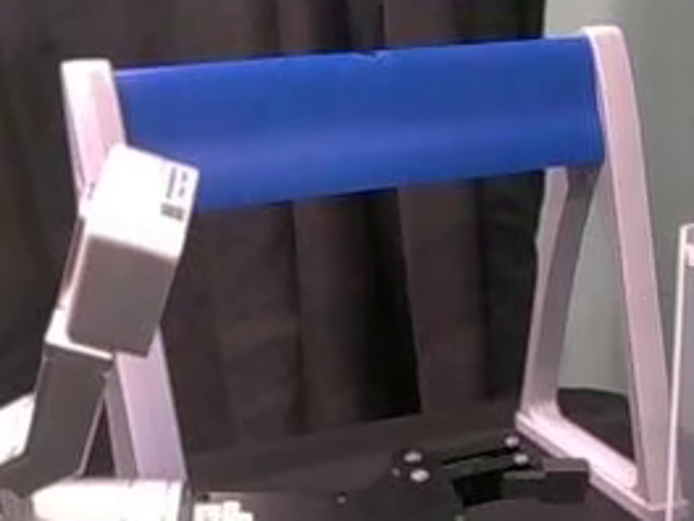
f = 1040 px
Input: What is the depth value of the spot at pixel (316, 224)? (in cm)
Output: Looks like 102.9 centimeters.
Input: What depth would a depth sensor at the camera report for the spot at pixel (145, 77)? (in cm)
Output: Estimated at 50.1 centimeters.
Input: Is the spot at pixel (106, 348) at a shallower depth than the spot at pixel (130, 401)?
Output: Yep
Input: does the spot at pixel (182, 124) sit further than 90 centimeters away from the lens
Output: Nope
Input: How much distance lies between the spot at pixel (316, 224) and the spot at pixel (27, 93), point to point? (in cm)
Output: Just about 36.8 centimeters.
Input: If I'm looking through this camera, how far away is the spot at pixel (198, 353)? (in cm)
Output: Roughly 115.5 centimeters from the viewpoint.
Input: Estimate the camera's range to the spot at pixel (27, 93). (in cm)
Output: The camera is 116.6 centimeters from the spot at pixel (27, 93).
